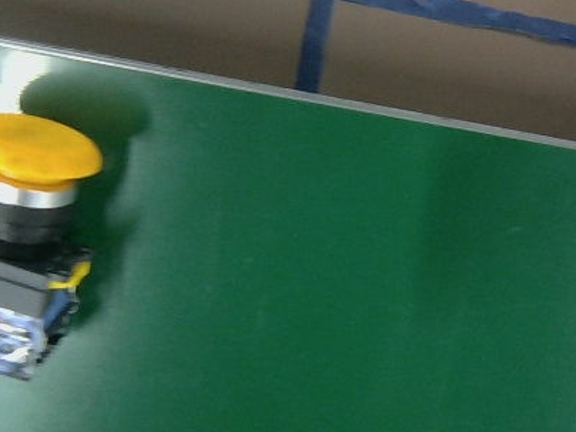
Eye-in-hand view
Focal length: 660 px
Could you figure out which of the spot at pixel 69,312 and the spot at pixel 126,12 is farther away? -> spot at pixel 126,12
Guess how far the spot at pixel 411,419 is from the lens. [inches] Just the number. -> 9
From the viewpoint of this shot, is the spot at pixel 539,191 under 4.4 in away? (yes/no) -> No
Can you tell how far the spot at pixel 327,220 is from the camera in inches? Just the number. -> 9
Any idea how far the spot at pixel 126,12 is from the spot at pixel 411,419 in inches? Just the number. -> 8
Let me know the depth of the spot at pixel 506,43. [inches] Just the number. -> 11
